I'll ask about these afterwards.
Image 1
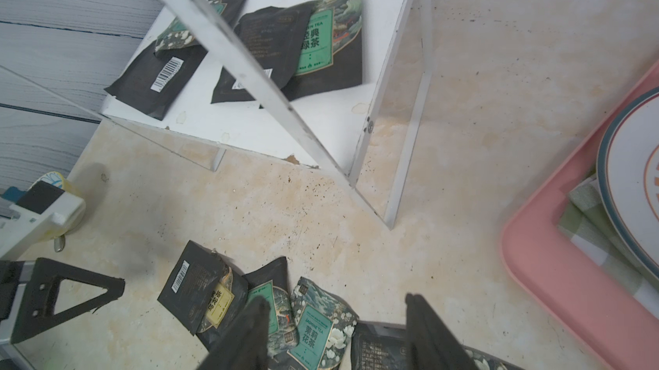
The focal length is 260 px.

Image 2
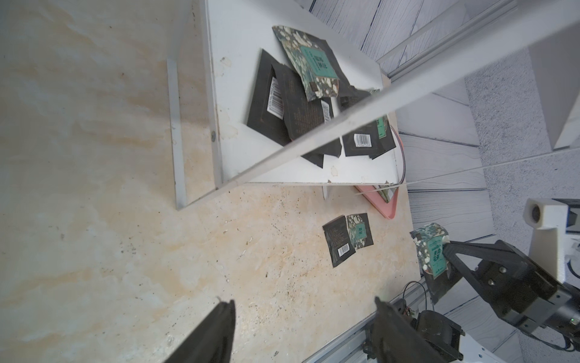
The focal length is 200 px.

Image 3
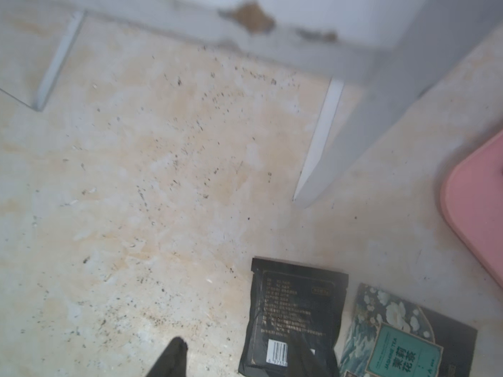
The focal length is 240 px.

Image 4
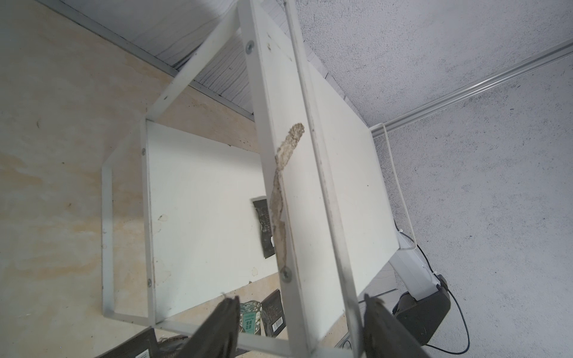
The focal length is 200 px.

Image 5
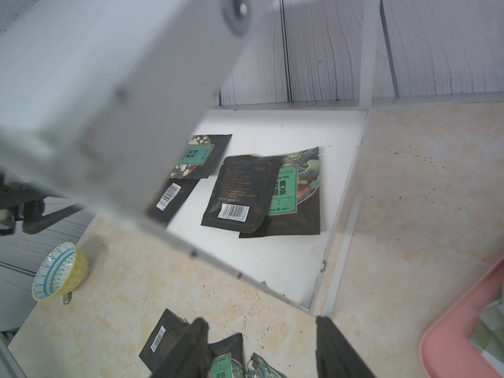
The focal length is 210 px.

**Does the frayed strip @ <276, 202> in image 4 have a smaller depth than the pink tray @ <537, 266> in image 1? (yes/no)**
Yes.

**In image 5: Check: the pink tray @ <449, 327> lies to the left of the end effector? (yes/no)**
No.

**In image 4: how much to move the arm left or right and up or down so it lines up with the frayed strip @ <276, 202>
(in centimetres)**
left: 0.9; up: 3.5

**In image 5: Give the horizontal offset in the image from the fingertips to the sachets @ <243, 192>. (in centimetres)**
left: 2.3

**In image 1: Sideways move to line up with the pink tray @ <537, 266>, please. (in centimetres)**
right: 17.4

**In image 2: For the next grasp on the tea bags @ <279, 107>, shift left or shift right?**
left

